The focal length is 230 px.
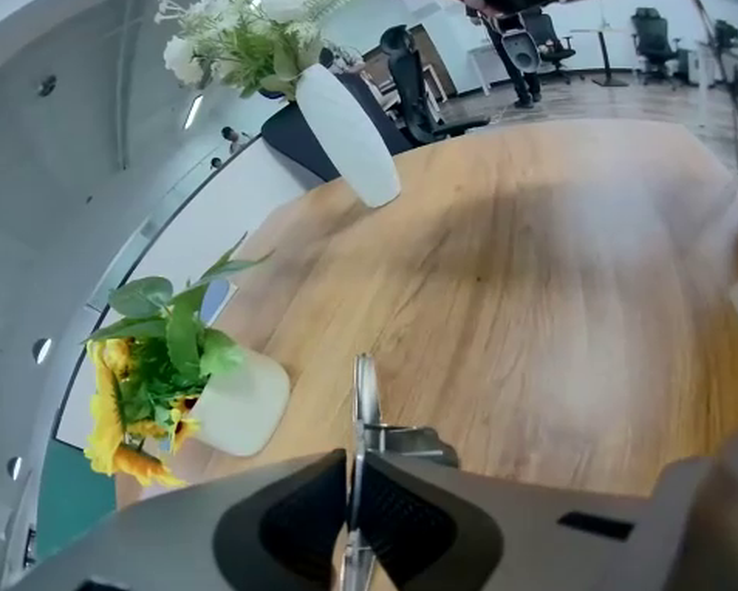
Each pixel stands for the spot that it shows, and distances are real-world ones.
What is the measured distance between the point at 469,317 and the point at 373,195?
0.239 meters

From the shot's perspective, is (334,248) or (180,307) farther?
(334,248)

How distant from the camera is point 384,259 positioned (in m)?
0.262

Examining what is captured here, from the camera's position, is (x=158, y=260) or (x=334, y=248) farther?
(x=158, y=260)

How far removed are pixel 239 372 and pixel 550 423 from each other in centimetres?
21.6

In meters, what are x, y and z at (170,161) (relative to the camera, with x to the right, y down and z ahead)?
(-4.366, -3.288, 3.983)

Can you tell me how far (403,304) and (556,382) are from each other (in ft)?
0.429

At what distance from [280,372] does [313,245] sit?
0.802ft

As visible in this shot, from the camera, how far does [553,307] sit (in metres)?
0.139

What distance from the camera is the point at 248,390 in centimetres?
16.5

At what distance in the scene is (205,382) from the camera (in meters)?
0.147

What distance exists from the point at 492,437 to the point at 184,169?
6.734 m

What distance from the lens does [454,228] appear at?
0.237 meters

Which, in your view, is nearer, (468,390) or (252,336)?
(468,390)

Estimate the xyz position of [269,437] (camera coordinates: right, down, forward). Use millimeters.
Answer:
(-90, 129, 177)

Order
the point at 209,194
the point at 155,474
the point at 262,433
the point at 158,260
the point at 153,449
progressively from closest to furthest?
the point at 155,474, the point at 262,433, the point at 153,449, the point at 158,260, the point at 209,194

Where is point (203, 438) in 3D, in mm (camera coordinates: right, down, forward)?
(-138, 117, 142)

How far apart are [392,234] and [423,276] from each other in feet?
0.300

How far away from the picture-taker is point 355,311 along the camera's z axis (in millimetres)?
232

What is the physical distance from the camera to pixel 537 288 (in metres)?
0.153

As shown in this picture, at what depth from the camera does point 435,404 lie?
13.9 cm

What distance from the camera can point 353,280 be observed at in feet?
0.870

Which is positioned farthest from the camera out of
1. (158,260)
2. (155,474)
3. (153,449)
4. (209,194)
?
(209,194)
